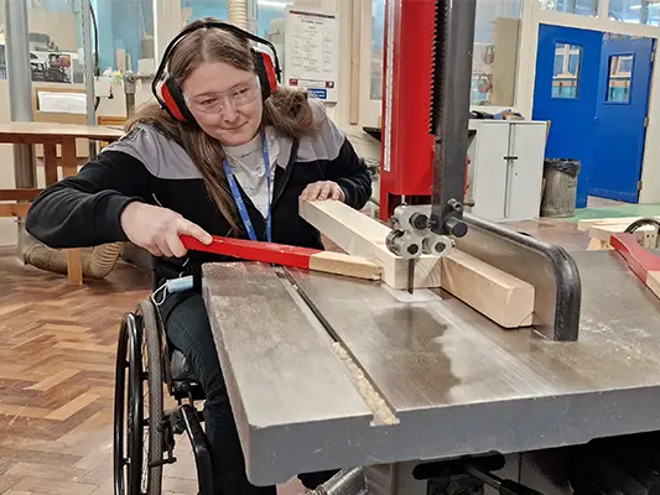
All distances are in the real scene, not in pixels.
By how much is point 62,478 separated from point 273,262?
112 cm

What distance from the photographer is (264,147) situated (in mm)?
1563

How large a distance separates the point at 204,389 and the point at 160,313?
0.78ft

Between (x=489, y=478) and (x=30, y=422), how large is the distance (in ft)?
5.88

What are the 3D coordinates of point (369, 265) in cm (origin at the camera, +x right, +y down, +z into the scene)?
(6, 3, 105)

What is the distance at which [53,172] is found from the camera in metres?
4.13

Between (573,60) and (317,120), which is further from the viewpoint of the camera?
(573,60)

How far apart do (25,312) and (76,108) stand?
6.58 feet

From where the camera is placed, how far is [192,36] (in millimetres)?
1409

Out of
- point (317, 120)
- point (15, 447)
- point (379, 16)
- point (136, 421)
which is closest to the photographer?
point (136, 421)

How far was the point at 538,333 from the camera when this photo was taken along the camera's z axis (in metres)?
0.81

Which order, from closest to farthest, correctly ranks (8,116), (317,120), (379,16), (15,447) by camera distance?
(317,120)
(15,447)
(8,116)
(379,16)

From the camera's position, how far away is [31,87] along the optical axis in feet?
15.0

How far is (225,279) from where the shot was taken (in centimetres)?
108

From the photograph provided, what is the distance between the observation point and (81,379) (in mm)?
2552

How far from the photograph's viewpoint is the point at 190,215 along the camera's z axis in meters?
1.50

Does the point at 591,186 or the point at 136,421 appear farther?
the point at 591,186

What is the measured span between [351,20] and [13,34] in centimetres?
254

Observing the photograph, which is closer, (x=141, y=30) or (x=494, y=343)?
(x=494, y=343)

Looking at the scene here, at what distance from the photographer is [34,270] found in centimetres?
418

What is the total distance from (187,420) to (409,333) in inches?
25.3

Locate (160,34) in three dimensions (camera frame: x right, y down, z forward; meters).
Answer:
(-1.28, -1.61, 5.23)

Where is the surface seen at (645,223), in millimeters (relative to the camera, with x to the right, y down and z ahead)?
(1361, -104, 2930)
